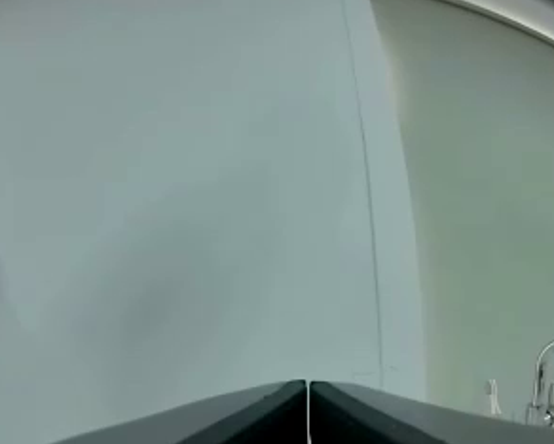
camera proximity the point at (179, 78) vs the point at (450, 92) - the point at (179, 78)
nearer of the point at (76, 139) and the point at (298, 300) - the point at (298, 300)
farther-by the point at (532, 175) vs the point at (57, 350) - 37.5 cm
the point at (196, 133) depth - 63.3 cm
